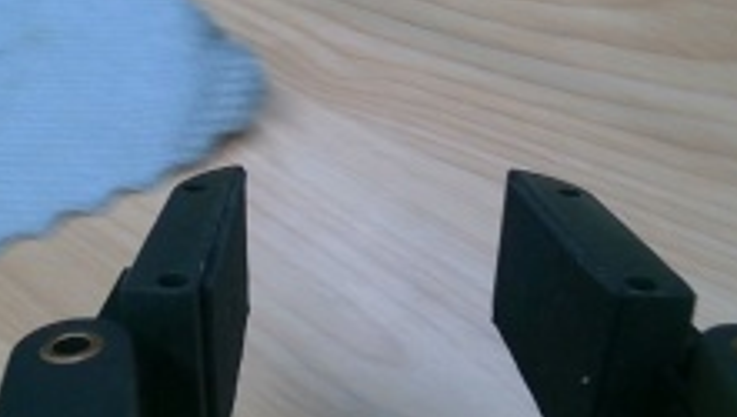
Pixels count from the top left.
Which one is closer up, the point at (721, 45) or the point at (401, 288)? Tell me briefly. The point at (401, 288), by the look of it.
Measure the point at (721, 45) to the point at (401, 288), straight line. Report lengths in m. Answer in a sentence. My estimate is 0.108m.
What's the depth to the point at (475, 285) (m)? Tell me briefly. Maybe 0.152m.
Find the distance between the point at (558, 345) and the camera. Report lengths in m. Answer in a sentence. It's about 0.088m away.
Need depth of the point at (61, 71) from the camera. Report lengths in m. Answer in a sentence. It's 0.197m away.
Need depth of the point at (161, 138) from the camera. Report lengths in m. Answer in a sentence. It's roughly 0.180m from the lens.
